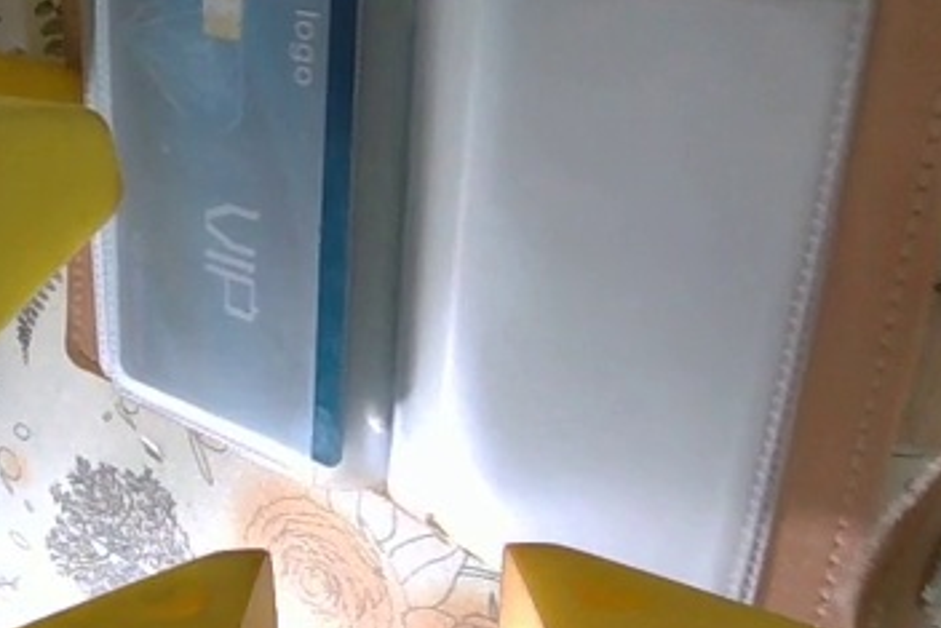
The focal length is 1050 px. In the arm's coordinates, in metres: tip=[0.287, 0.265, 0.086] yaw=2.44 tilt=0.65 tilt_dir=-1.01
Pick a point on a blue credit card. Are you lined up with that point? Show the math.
Blue credit card: at (228, 38)
Going straight down, the gripper lands at: (658, 359)
Gap right in the picture ≈ -0.071 m
Gap up in the picture ≈ 0.041 m
Picture right, in the arm's axes = (cos(yaw), sin(yaw)) = (cos(2.44), sin(2.44)) = (-0.764, 0.645)
Picture up, in the arm's axes = (-sin(yaw), cos(yaw)) = (-0.645, -0.764)
Move = gap right * picture right + gap up * picture up = -0.071 * (-0.764, 0.645) + 0.041 * (-0.645, -0.764) = (0.028, -0.077) m
New position = tip + move = (0.287, 0.265) + (0.028, -0.077) = (0.315, 0.188) m
Distance to move = sqrt(0.028^2 + (-0.077)^2) = 0.082 m
Lined up (within 0.02 m)? 0.082 >= 0.02, so no
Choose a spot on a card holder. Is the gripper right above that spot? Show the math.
Card holder: at (669, 153)
Going straight down, the gripper lands at: (658, 359)
Gap right in the picture ≈ 0.000 m
Gap up in the picture ≈ 0.029 m
Picture right, in the arm's axes = (cos(yaw), sin(yaw)) = (cos(2.44), sin(2.44)) = (-0.764, 0.645)
Picture up, in the arm's axes = (-sin(yaw), cos(yaw)) = (-0.645, -0.764)
Move = gap right * picture right + gap up * picture up = 0.000 * (-0.764, 0.645) + 0.029 * (-0.645, -0.764) = (-0.019, -0.022) m
New position = tip + move = (0.287, 0.265) + (-0.019, -0.022) = (0.268, 0.243) m
Distance to move = sqrt((-0.019)^2 + (-0.022)^2) = 0.029 m
Lined up (within 0.02 m)? 0.029 >= 0.02, so no
